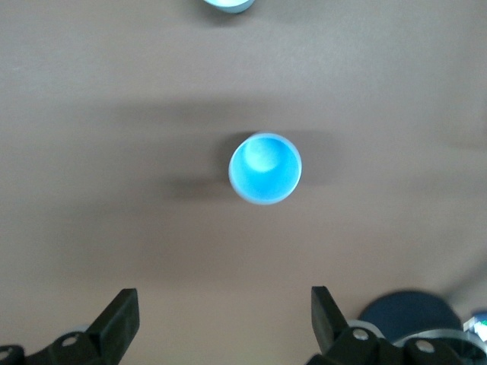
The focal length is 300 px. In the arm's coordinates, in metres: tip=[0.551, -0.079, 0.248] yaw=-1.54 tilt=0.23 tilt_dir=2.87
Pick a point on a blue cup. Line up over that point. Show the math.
Blue cup: pixel (266, 166)
Where the gripper would land: (246, 172)
Gap right in the image ≈ 0.026 m
Gap up in the image ≈ 0.004 m
Image right, in the arm's axes = (cos(yaw), sin(yaw)) = (cos(-1.54), sin(-1.54)) = (0.031, -1.000)
Image up, in the arm's axes = (-sin(yaw), cos(yaw)) = (1.000, 0.031)
Move = gap right · image right + gap up · image up = 0.026 · (0.031, -1.000) + 0.004 · (1.000, 0.031) = (0.005, -0.026) m
Goal = tip + move = (0.551, -0.079) + (0.005, -0.026) = (0.556, -0.105) m
Distance to move = √(0.005² + (-0.026)²) = 0.026 m
Lined up before moving (within 0.02 m)? 0.026 ≥ 0.02, so no
